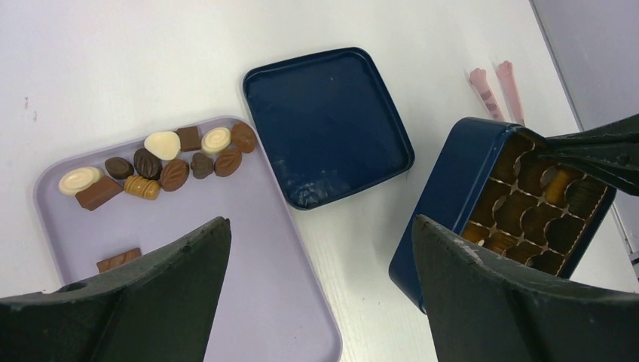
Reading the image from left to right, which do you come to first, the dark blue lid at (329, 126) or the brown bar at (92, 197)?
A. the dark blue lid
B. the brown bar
B
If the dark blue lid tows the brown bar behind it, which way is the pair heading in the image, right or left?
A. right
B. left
A
